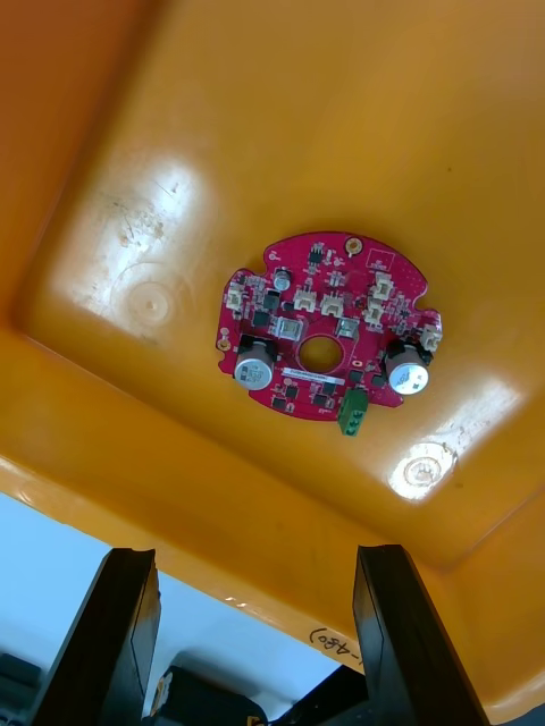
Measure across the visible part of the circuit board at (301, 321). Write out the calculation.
Actual size ≈ 8.9 cm
Edges: (222, 310), (437, 342)
Size in pixels = sqrt((437 - 222)^2 + (342 - 310)^2) = 217 px
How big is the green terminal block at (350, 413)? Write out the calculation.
Actual size ≈ 2.1 cm
Edges: (343, 434), (360, 389)
Size in pixels = sqrt((360 - 343)^2 + (434 - 389)^2) = 48 px
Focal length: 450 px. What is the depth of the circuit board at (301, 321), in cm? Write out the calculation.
Depth = focal length * actual size / size in pixels = 450 * 8.9 / 217 = 18.5 cm
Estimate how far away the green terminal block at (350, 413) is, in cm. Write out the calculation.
Depth = focal length * actual size / size in pixels = 450 * 2.1 / 48 = 19.7 cm
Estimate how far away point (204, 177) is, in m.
0.178
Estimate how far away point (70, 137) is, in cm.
16.7
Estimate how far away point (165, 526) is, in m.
0.173
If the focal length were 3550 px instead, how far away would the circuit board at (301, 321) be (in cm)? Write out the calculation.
Depth = focal length * actual size / size in pixels = 3550 * 8.9 / 217 = 145.6 cm
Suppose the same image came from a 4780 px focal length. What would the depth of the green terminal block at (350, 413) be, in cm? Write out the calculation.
Depth = focal length * actual size / size in pixels = 4780 * 2.1 / 48 = 209.1 cm
